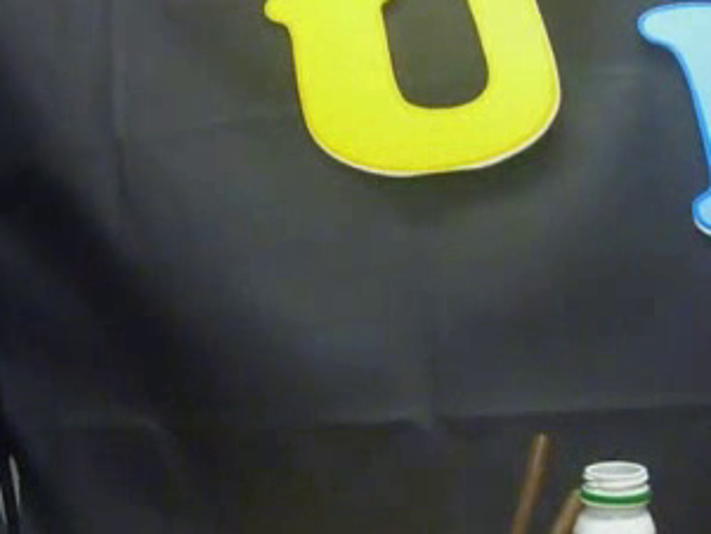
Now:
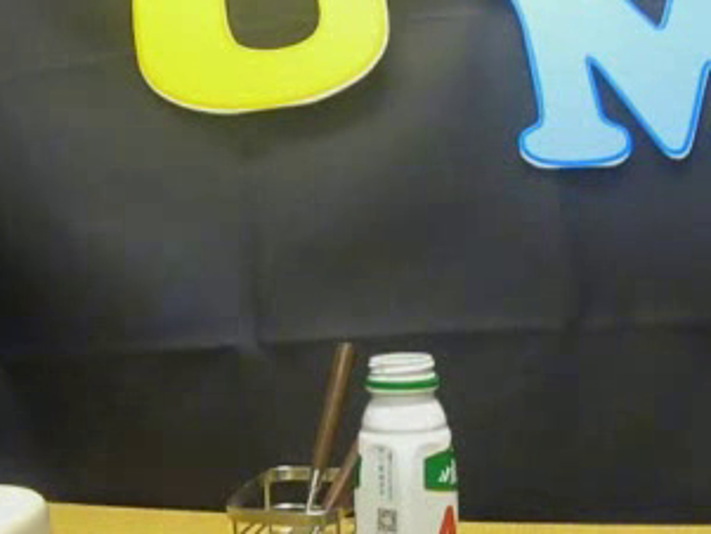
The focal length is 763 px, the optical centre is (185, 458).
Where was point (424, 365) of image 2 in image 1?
[636, 478]
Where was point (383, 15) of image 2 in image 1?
[553, 73]
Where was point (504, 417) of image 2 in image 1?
[678, 495]
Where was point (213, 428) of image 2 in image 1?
[390, 504]
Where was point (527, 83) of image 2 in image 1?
[698, 147]
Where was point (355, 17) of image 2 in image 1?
[524, 75]
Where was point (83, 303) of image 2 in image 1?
[259, 369]
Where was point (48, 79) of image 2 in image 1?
[214, 134]
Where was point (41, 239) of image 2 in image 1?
[214, 302]
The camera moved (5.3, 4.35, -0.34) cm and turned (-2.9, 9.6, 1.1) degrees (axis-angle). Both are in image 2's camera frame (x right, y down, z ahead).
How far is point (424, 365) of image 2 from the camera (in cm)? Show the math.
In image 1: (636, 478)
Lens distortion: too large to triangulate
Estimated depth ≈ 39.8 cm
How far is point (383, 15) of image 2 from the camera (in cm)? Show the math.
In image 1: (553, 73)
Lens distortion: too large to triangulate
Estimated depth ≈ 64.7 cm
